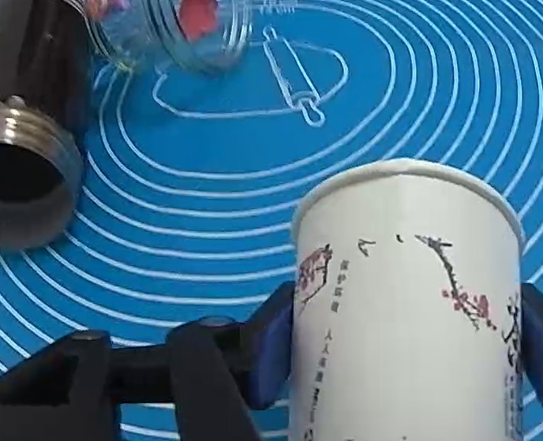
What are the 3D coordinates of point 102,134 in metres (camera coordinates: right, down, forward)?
(-0.081, -0.038, 0.270)

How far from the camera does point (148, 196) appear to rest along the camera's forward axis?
238mm

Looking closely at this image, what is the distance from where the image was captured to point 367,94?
0.835 feet

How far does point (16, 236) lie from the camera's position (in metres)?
0.22

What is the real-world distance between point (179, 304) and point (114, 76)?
151mm

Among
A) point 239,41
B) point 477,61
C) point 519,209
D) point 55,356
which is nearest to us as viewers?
point 55,356

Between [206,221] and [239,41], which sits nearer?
[206,221]

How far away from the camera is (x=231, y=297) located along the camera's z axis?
0.20 metres

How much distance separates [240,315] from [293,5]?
197 mm

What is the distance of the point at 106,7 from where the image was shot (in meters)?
0.23

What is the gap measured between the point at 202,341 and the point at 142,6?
0.18m

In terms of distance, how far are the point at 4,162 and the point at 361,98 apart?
0.15m

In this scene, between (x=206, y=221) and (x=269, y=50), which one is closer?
(x=206, y=221)

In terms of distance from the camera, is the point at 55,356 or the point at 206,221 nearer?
the point at 55,356

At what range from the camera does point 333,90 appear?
0.26m

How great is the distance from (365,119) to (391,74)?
0.110ft

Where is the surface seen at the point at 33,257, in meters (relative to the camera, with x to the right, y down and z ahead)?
(-0.098, 0.017, 0.228)

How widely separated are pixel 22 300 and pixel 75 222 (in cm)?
4.0

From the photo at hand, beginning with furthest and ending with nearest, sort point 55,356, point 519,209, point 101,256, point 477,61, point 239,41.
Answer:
point 239,41 > point 477,61 > point 101,256 > point 519,209 > point 55,356

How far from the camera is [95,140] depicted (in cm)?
26.8

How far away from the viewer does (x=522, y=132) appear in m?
0.22

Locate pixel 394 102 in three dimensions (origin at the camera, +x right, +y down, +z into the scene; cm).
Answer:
(5.3, -5.1, 24.8)

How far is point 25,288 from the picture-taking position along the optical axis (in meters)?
0.22
